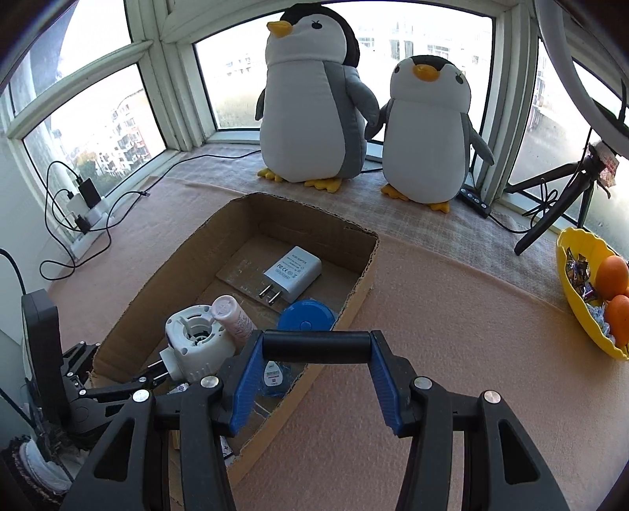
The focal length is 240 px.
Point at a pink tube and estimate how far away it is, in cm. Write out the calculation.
Location: (232, 316)
Edge pixels: (223, 327), (244, 310)
Span in the image = sqrt((244 - 223)^2 + (327 - 310)^2) = 27 px
True span ≈ 1.8 cm
Depth = focal length * true span / span in the image = 240 * 1.8 / 27 = 16.0 cm
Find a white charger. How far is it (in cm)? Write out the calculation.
Location: (293, 272)
Edge pixels: (274, 263), (303, 291)
Span in the image = sqrt((303 - 274)^2 + (291 - 263)^2) = 40 px
True span ≈ 3.7 cm
Depth = focal length * true span / span in the image = 240 * 3.7 / 40 = 22.2 cm
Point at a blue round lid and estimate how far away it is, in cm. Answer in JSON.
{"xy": [304, 318], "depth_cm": 20.3}
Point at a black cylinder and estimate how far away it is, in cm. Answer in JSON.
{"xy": [316, 346], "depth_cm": 11.0}
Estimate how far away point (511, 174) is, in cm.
28.5
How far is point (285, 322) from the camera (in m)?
0.204
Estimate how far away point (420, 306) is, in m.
0.224
